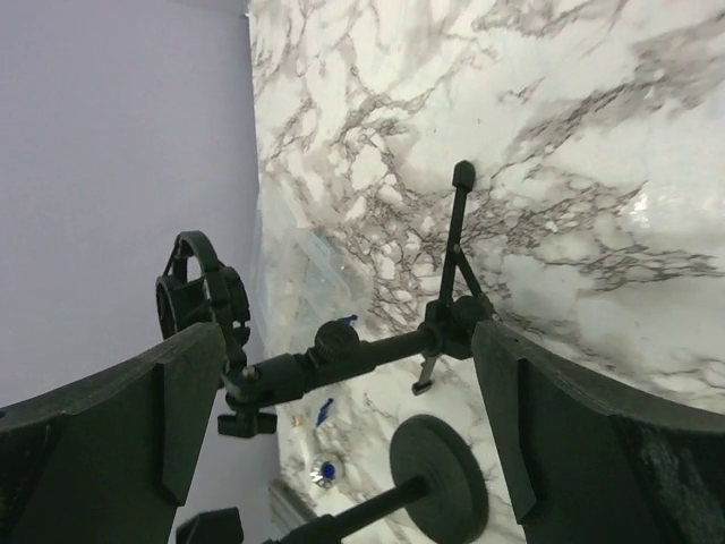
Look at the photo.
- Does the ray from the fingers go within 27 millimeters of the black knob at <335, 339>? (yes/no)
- No
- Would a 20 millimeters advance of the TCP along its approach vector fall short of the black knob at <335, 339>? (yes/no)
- Yes
